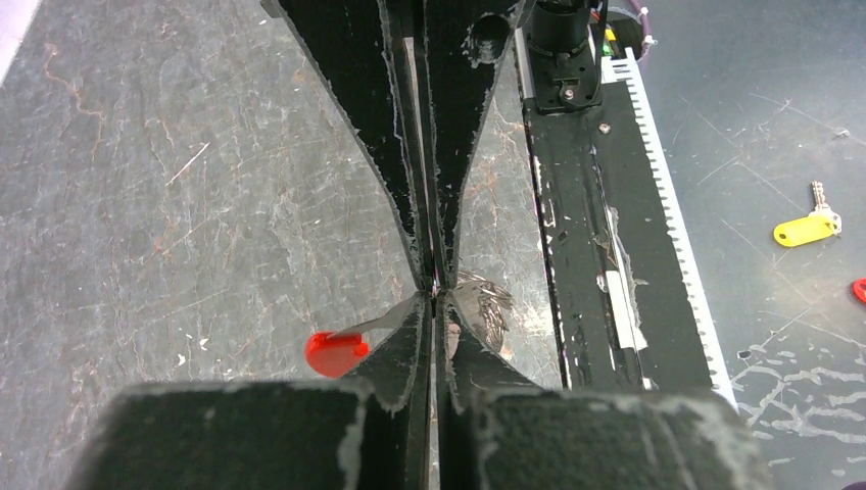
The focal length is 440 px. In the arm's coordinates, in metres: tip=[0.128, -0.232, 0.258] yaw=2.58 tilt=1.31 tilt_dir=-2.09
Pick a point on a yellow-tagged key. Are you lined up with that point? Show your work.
Yellow-tagged key: at (810, 229)
Spot straight below the gripper: (434, 301)
Error right in the image ≈ 0.293 m
Error up in the image ≈ 0.126 m
Image right, in the arm's axes = (cos(yaw), sin(yaw)) = (cos(2.58), sin(2.58)) = (-0.846, 0.533)
Image up, in the arm's axes = (-sin(yaw), cos(yaw)) = (-0.533, -0.846)
Move = error right × image right + error up × image up = 0.293 × (-0.846, 0.533) + 0.126 × (-0.533, -0.846) = (-0.315, 0.050) m
Goal = tip + move = (0.128, -0.232) + (-0.315, 0.050) = (-0.187, -0.182) m
Length of the move = √((-0.315)² + 0.050²) = 0.319 m
Lined up (within 0.02 m)? 0.319 ≥ 0.02, so no
